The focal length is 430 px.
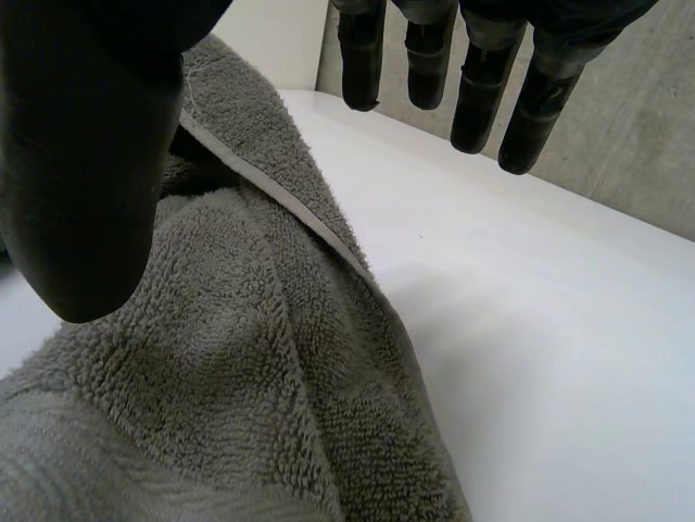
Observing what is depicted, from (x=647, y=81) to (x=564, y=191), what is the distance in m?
0.157

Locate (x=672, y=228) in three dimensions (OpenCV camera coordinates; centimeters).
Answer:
(40.7, -3.5, 52.4)

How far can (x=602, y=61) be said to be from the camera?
0.535 meters

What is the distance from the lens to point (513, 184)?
0.575 metres

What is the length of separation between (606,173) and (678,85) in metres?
0.120

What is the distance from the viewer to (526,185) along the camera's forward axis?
58.5cm

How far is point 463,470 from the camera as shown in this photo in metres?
0.168

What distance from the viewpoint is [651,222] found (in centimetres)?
53.7

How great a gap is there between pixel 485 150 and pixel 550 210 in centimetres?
19.1

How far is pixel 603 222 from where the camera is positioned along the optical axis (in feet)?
1.686

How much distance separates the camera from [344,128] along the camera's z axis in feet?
2.200

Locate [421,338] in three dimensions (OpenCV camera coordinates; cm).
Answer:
(4.3, 4.5, 23.6)

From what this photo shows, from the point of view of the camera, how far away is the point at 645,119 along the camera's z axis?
1.701 feet

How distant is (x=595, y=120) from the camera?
1.824 feet

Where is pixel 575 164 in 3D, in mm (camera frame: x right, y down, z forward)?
(319, -128, 586)
